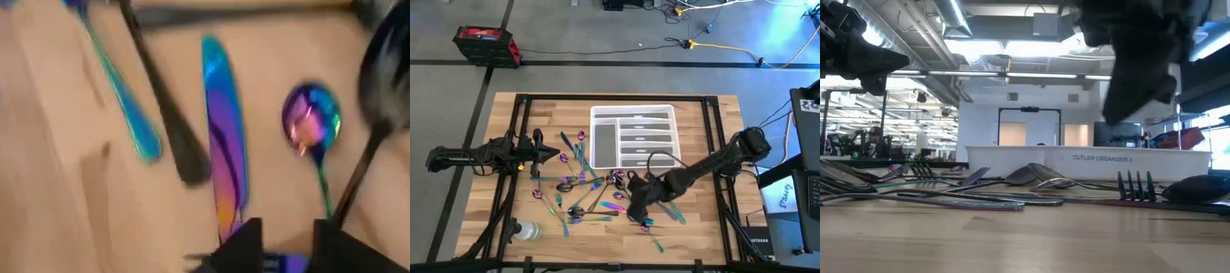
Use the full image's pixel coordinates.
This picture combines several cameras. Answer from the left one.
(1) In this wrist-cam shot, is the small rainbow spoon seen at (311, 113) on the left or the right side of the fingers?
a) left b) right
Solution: b
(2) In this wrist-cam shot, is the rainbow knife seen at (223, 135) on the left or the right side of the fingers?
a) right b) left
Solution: b
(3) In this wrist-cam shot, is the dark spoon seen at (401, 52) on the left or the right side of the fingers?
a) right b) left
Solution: a
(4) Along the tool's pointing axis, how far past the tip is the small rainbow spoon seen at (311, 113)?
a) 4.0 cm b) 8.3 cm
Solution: b
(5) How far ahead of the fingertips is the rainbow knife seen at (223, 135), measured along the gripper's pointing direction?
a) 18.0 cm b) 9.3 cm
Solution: b
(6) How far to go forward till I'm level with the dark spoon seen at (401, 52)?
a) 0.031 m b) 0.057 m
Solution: b
